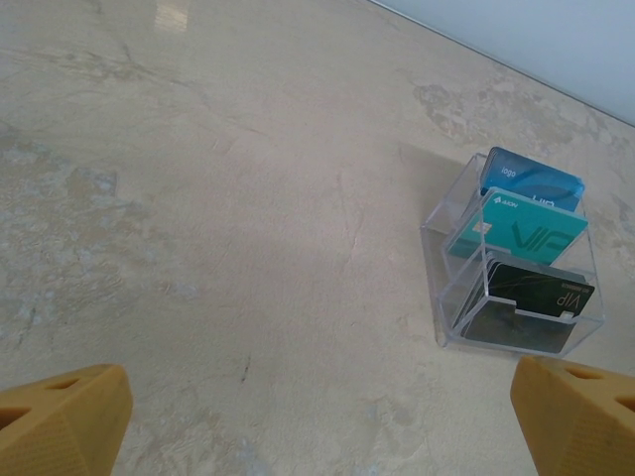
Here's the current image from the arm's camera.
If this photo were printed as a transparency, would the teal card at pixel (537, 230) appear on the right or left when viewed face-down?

left

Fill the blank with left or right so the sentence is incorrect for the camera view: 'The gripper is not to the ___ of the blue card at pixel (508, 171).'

left

